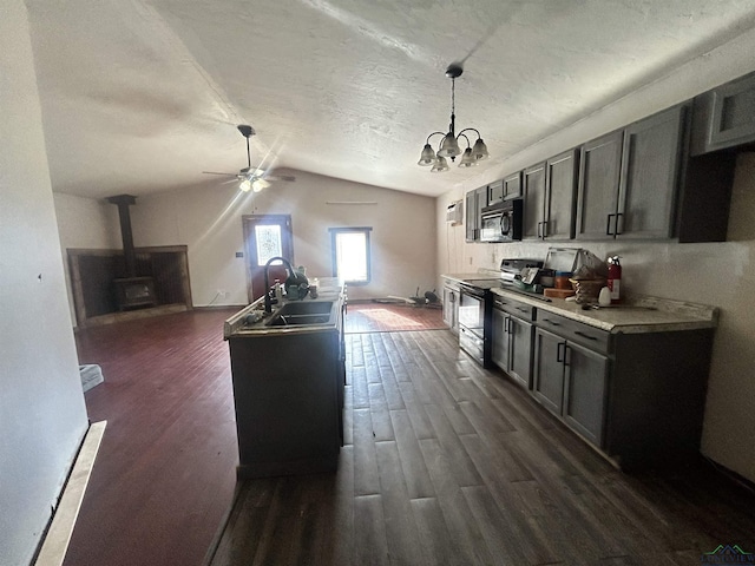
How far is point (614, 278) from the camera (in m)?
2.16
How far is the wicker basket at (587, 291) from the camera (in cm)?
223.4
